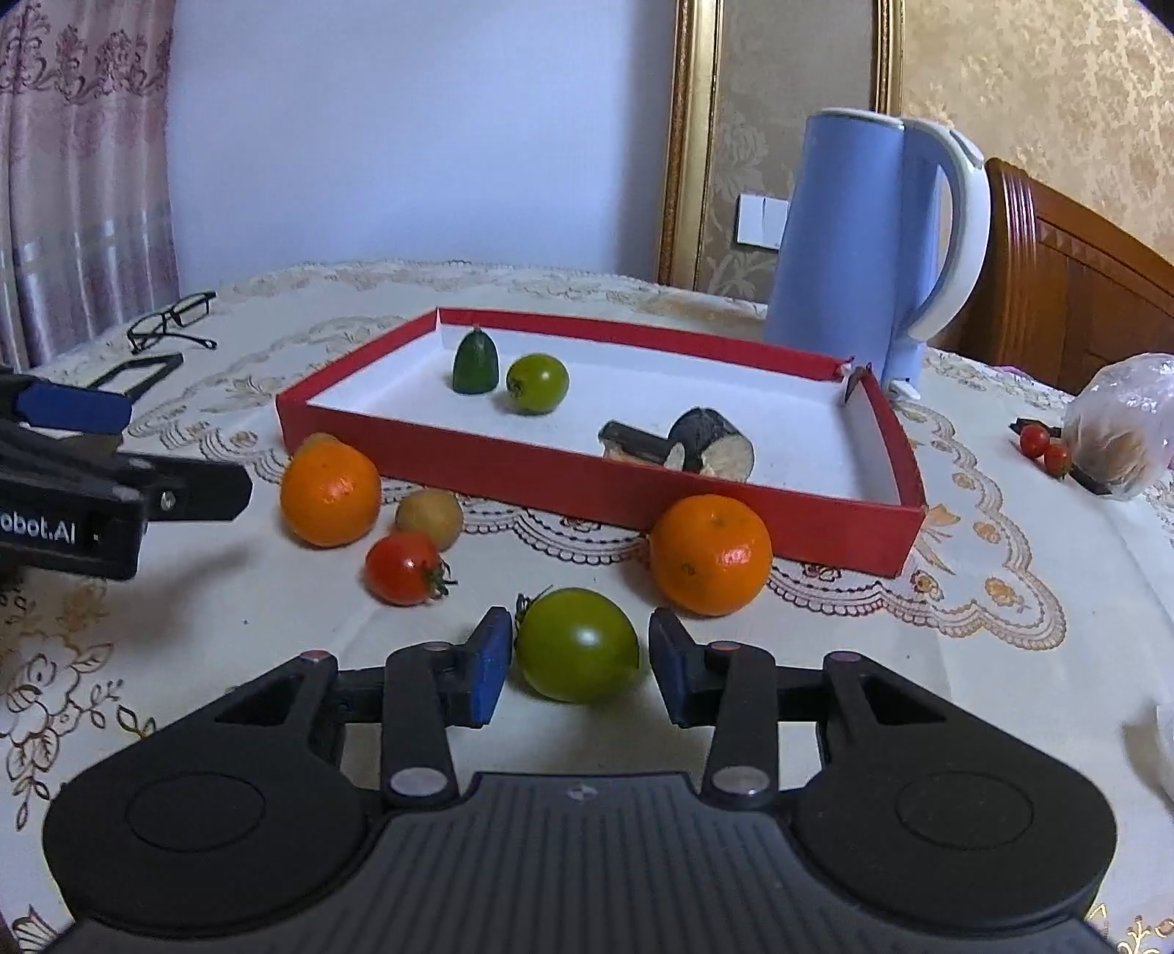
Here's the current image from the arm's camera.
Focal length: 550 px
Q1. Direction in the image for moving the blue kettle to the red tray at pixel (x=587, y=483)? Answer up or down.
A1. Down

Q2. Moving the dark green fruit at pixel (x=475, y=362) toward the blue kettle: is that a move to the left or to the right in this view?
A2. Right

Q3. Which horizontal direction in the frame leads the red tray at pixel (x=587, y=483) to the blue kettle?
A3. Right

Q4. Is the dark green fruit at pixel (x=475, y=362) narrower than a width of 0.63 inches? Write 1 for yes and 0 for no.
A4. 0

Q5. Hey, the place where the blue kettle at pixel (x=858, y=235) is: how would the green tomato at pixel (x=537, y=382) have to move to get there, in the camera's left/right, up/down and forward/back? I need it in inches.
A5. Right by 9.1 inches, up by 5.1 inches, forward by 1.5 inches

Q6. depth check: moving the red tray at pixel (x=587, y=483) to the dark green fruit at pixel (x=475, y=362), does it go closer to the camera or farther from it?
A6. Farther

